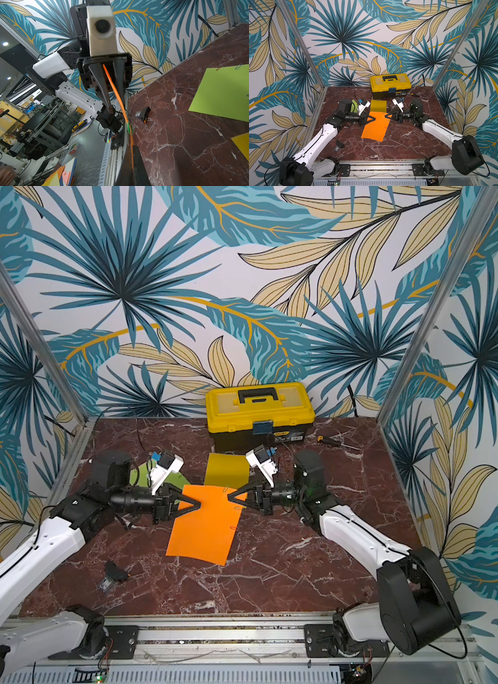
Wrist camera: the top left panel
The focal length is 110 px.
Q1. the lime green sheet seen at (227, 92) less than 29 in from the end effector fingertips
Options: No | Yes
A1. Yes

